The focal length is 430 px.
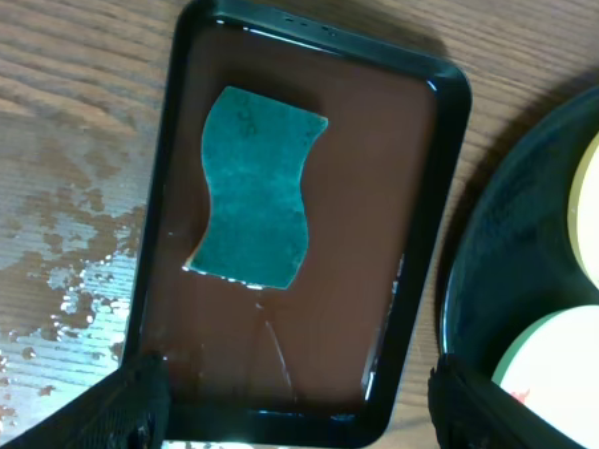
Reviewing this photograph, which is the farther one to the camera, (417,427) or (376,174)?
(417,427)

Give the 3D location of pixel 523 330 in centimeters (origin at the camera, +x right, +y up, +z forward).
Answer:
(19.0, -8.9, 36.3)

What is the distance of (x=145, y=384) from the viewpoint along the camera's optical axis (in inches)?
3.35

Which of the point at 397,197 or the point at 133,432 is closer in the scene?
the point at 133,432

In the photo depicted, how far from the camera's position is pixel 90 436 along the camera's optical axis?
0.066 m

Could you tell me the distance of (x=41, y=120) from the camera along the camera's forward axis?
0.867ft

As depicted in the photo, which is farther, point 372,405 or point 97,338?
point 372,405

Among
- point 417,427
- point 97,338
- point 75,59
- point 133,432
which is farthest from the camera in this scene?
point 417,427

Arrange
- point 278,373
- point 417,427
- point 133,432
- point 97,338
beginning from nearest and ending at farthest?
point 133,432, point 97,338, point 278,373, point 417,427

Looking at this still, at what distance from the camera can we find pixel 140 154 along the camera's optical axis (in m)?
0.280

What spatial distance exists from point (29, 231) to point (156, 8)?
16.2cm

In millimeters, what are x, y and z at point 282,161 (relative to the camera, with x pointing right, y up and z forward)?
(-11, 39, 268)

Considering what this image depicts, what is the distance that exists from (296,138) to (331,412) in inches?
8.34

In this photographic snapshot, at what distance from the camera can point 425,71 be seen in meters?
0.293

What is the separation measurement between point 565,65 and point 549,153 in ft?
0.230

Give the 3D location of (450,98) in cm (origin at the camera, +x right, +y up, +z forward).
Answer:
(10.4, 8.6, 29.5)

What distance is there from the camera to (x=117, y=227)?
0.934 ft

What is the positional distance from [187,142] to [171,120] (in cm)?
2.0

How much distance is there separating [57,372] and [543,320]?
1.207 ft

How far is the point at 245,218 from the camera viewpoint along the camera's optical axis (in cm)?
27.1

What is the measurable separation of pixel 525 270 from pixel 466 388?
1.022 ft

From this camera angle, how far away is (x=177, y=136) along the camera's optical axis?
27.9 cm

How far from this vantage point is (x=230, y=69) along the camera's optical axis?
279mm
